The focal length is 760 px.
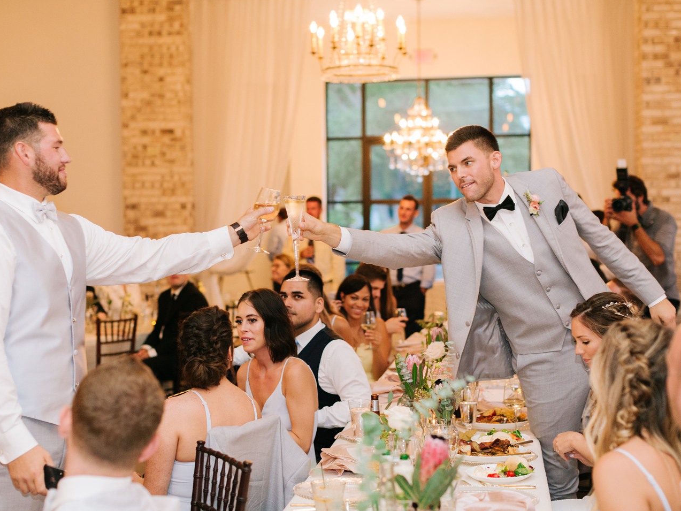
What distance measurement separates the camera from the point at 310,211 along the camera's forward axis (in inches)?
357

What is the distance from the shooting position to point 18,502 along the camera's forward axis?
2357 millimetres

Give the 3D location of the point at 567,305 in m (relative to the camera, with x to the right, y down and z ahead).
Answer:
(0.95, 0.21, 3.18)

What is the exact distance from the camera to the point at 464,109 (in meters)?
12.2

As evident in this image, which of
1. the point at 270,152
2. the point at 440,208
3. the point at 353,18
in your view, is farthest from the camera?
the point at 270,152

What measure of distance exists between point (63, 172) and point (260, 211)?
0.74 metres

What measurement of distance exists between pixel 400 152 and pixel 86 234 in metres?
7.71

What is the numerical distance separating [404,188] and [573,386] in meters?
9.36

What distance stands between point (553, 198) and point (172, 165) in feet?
18.4

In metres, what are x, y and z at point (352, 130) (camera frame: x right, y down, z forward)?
(0.19, -2.04, 12.42)

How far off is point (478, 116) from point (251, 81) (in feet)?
16.6

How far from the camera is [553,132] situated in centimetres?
791

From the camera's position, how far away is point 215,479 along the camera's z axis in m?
2.27

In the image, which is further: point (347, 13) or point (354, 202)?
point (354, 202)

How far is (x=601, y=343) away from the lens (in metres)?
1.93

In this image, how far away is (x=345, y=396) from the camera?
3442 mm

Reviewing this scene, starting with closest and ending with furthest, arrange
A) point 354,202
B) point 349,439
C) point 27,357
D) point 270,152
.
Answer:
point 27,357, point 349,439, point 270,152, point 354,202

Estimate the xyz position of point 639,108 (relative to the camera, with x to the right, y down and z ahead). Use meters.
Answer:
(2.92, -1.44, 7.50)

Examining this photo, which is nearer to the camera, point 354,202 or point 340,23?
point 340,23

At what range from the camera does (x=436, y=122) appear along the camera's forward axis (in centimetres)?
992

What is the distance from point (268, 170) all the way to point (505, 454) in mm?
6058

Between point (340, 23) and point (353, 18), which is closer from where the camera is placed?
point (353, 18)

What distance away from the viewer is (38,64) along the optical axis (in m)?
7.98
